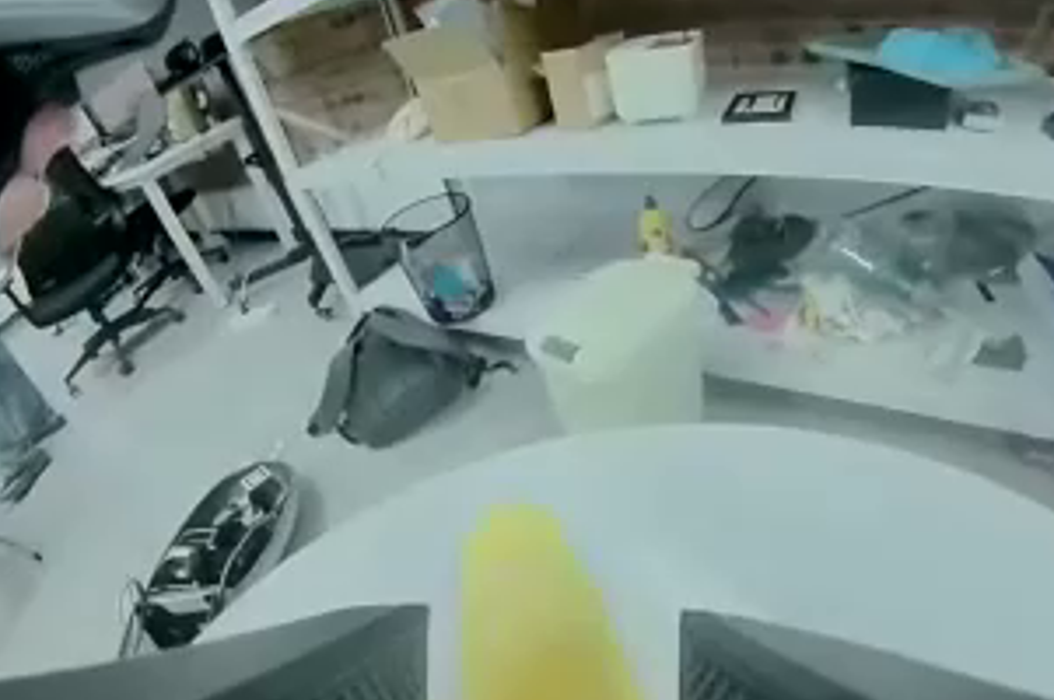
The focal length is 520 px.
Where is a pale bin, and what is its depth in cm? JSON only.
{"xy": [621, 341], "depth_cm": 73.5}
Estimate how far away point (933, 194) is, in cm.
96.6
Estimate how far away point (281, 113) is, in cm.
124.8
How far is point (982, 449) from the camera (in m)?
0.815
